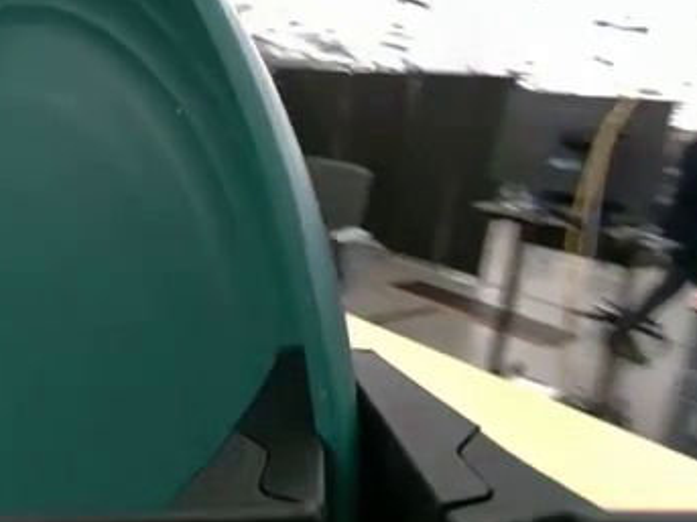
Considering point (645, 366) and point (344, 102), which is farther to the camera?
point (344, 102)

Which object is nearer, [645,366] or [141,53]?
[141,53]

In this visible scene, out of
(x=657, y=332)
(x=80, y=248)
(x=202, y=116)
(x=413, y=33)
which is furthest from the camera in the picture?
(x=413, y=33)

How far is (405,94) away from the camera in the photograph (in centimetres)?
511.6

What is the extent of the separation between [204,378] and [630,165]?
2.764 meters

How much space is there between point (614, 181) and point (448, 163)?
2582mm

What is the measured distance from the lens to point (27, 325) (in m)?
0.145

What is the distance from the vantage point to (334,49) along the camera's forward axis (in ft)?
15.776

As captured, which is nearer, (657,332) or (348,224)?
(657,332)

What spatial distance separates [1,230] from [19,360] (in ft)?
0.100

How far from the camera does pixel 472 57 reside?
15.093ft

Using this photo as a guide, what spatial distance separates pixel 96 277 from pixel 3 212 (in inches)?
1.22

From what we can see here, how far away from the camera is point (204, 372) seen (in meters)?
0.126

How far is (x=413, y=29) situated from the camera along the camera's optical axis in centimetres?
470.6

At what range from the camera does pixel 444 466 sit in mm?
68

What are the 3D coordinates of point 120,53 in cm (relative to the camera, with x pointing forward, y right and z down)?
(12.5, -4.5, -4.0)

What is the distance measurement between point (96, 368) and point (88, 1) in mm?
76

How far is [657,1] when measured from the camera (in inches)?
158.17

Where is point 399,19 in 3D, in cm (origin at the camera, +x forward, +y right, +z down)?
(472.1, 34.6, -170.9)

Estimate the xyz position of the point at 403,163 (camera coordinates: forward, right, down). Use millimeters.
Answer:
(5275, 416, -767)

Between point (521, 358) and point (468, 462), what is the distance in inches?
139.79

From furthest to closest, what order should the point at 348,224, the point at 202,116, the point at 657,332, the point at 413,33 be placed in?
the point at 413,33, the point at 348,224, the point at 657,332, the point at 202,116

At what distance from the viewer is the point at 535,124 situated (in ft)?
9.653
